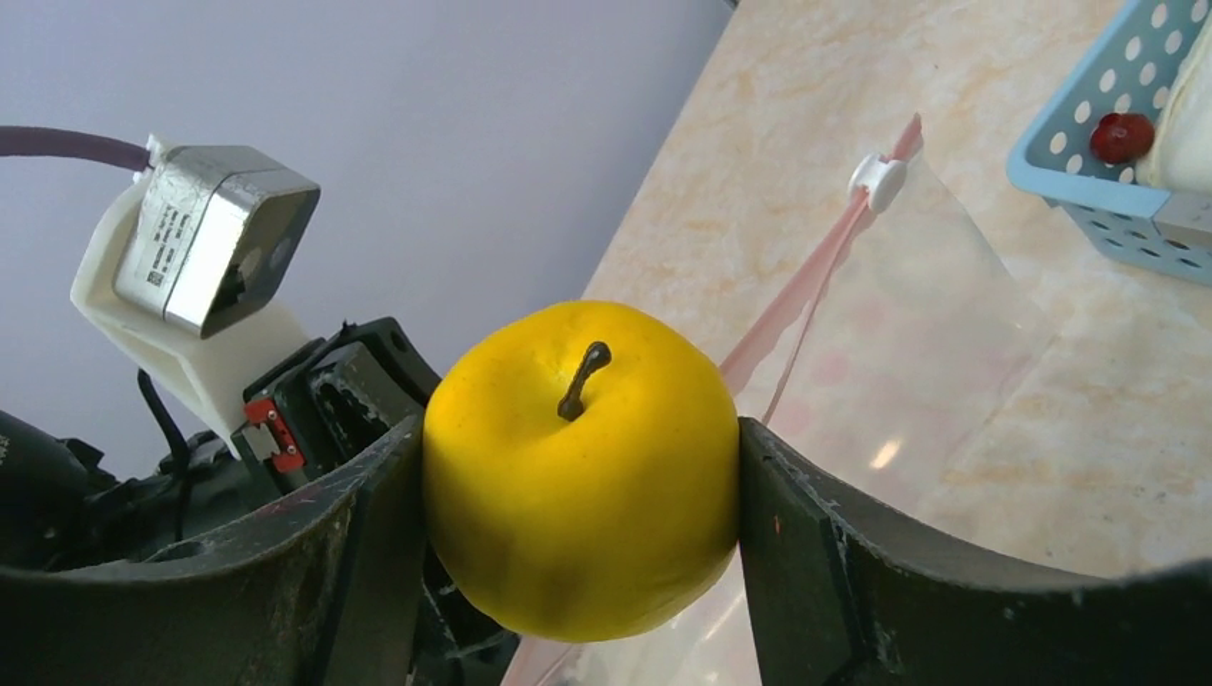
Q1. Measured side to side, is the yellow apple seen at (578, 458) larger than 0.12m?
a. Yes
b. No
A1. b.

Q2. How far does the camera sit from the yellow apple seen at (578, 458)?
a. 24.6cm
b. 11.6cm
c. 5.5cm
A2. b.

